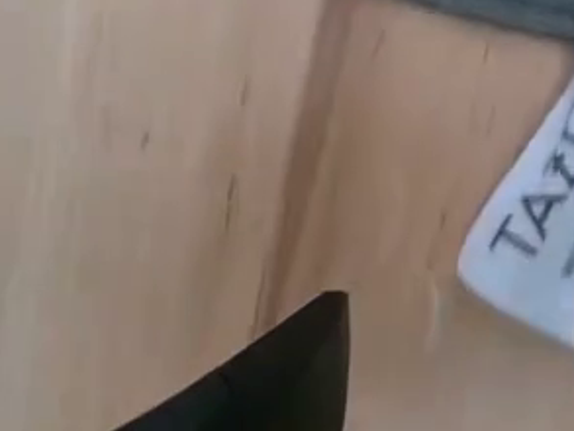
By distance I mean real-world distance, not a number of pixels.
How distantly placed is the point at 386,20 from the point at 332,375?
7.1 centimetres

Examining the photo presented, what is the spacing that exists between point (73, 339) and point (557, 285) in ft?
0.321

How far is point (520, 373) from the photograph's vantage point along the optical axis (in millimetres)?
128

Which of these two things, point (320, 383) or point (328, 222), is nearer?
point (320, 383)

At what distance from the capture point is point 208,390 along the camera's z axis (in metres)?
0.074

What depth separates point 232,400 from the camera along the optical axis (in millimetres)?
71

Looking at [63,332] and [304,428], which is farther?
[63,332]

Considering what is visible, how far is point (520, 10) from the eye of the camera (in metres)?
0.122

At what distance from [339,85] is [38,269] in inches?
2.68

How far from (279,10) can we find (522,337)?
83mm

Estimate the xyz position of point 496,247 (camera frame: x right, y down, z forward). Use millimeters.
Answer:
(43, 7, 126)

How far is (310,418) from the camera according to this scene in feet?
0.264

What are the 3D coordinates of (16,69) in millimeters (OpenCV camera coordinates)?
(-50, -27, 130)

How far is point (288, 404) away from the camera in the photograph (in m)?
0.072

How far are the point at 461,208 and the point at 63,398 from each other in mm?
87

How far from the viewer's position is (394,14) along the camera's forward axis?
0.407 feet

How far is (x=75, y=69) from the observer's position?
0.129 m

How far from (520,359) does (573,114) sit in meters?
0.053

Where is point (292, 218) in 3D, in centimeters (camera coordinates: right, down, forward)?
(0.2, 0.1, 12.9)

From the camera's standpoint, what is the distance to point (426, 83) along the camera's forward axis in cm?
12.5
